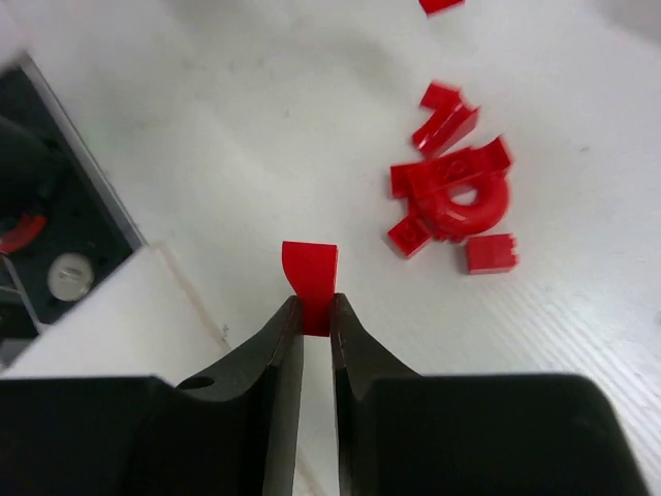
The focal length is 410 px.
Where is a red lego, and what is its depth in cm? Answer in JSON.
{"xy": [311, 271], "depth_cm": 14.0}
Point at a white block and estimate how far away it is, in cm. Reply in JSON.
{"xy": [102, 320], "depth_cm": 24.3}
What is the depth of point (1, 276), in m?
0.261
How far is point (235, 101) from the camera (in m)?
0.257
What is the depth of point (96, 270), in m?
0.246
